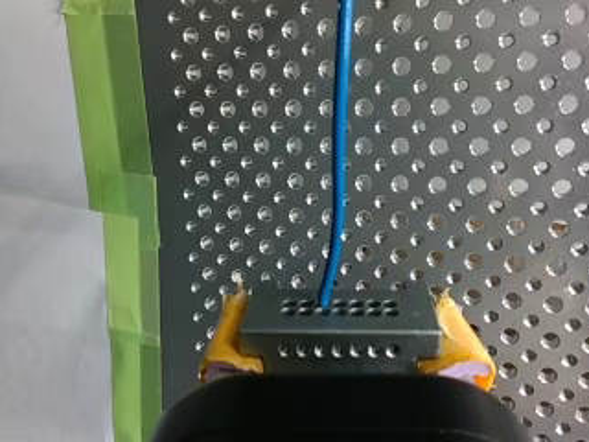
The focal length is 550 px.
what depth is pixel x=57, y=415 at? I'd say 43.4cm.
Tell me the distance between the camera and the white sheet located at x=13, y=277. It's roughly 41.6cm from the lens.
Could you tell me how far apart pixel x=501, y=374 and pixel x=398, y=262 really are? They're about 8.3cm apart.
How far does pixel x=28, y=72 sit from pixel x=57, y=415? About 25.1cm, straight-line.
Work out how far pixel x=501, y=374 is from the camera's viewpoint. Pixel x=501, y=374 sits about 29.6cm away.
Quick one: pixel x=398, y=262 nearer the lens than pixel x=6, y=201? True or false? True
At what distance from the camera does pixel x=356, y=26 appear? 28.6cm or so.
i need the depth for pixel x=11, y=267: It's about 41.5cm away.
